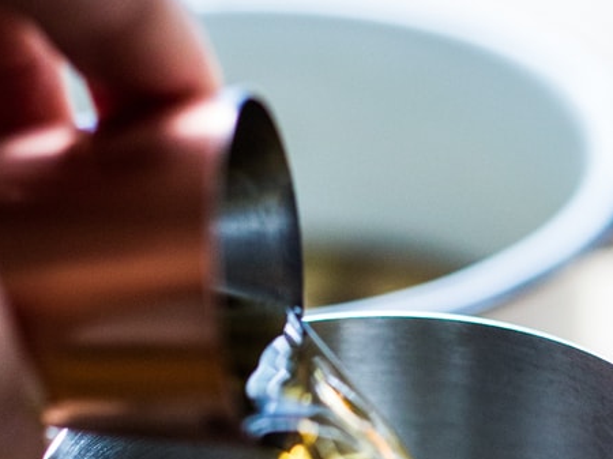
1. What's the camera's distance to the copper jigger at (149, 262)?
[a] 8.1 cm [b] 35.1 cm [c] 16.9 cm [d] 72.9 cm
[b] 35.1 cm
